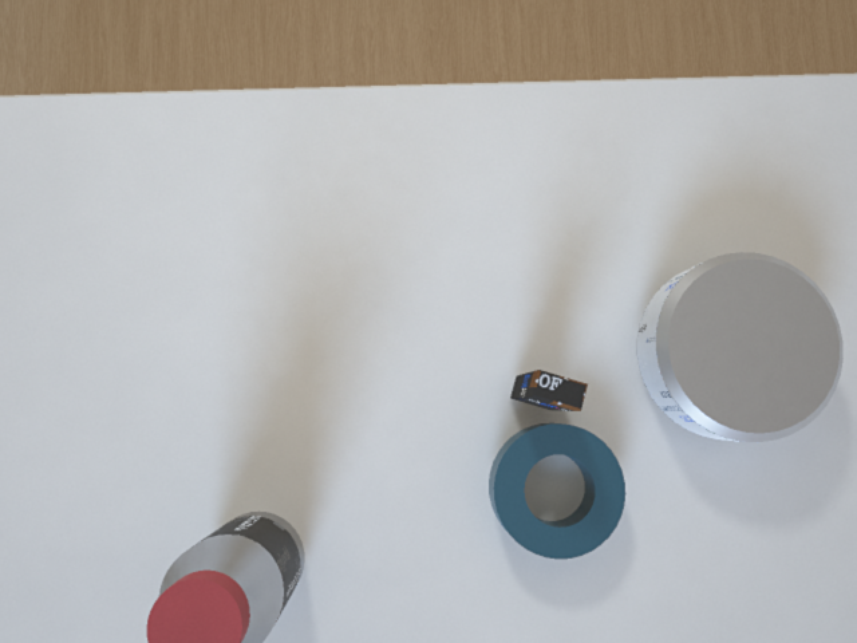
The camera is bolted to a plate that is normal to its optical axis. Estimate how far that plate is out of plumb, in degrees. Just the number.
83

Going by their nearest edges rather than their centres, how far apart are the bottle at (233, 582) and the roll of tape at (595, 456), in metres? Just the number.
0.09

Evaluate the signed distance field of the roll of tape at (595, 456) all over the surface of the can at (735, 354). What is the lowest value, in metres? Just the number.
0.03

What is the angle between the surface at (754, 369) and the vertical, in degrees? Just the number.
90

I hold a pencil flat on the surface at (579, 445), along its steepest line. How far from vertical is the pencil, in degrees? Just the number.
90

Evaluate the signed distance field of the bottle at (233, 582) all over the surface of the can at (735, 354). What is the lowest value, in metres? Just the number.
0.18

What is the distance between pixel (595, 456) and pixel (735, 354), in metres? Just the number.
0.08

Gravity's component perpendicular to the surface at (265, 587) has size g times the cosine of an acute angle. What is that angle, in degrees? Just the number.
68

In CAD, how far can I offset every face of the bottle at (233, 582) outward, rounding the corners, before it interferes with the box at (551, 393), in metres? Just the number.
0.12

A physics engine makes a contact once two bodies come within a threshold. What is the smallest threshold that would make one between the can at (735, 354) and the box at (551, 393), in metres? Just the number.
0.04

